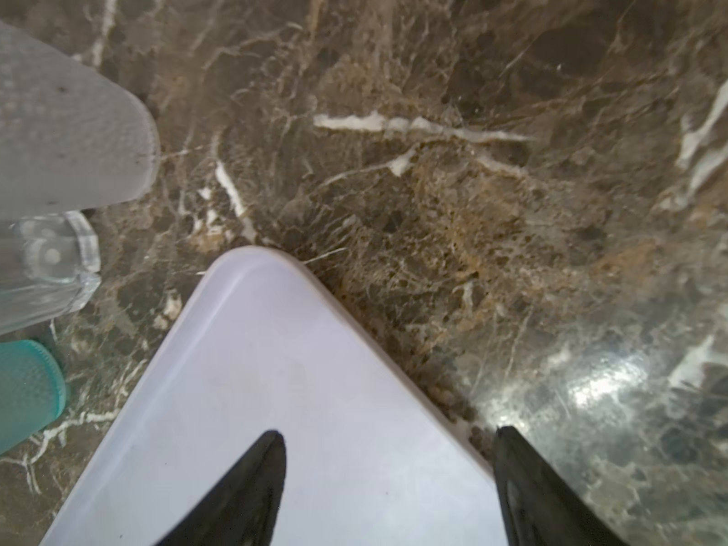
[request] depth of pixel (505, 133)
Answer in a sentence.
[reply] The z-distance from the camera to pixel (505, 133) is 4.2 inches.
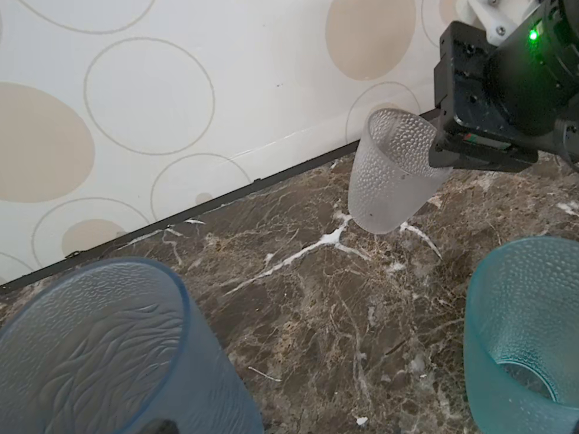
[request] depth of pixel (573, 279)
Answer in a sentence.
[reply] The z-distance from the camera to pixel (573, 279) is 6.9 inches.
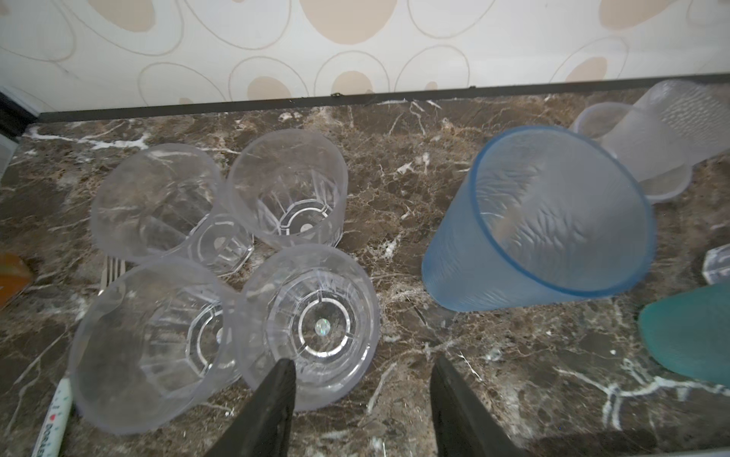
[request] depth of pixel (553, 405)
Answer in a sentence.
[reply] The z-distance from the camera to pixel (553, 405) is 8.2 inches.
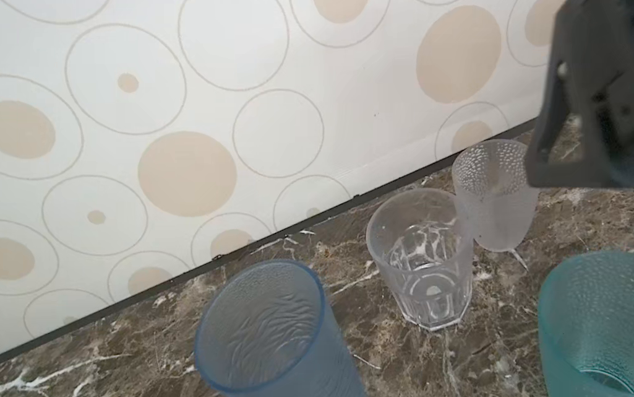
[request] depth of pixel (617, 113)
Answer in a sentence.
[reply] The z-distance from the camera to pixel (617, 113) is 4.2 inches.
